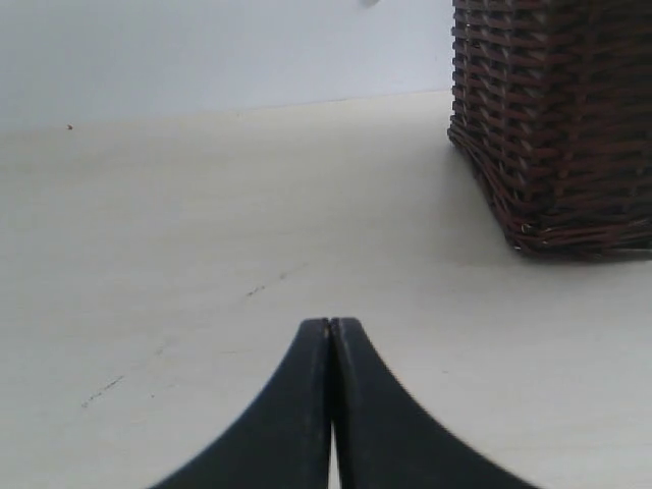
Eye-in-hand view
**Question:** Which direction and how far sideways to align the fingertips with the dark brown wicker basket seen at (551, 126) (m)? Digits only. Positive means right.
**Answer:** +0.156

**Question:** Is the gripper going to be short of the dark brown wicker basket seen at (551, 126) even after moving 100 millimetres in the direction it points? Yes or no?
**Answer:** Yes

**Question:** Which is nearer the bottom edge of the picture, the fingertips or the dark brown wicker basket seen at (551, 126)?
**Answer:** The fingertips

